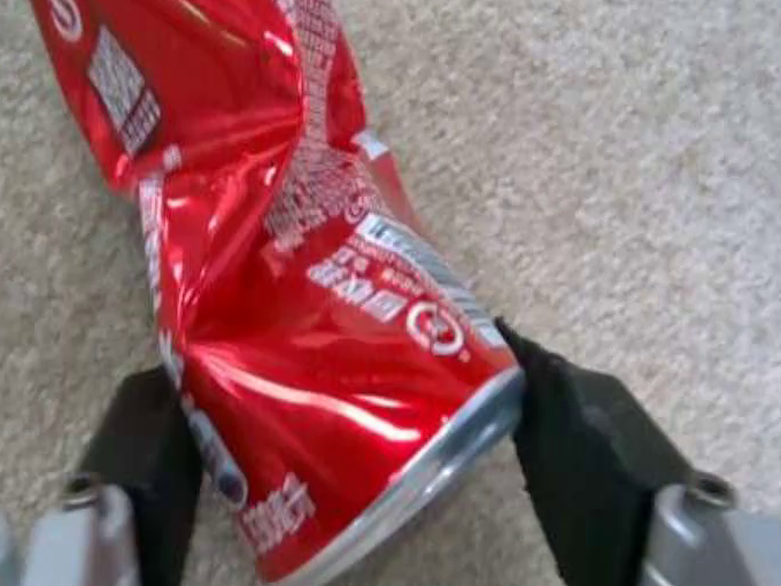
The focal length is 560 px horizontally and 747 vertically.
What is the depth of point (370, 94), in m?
0.17
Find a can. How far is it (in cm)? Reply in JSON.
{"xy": [342, 372], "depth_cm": 9.5}
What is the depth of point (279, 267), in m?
0.10
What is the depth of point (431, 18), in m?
0.18
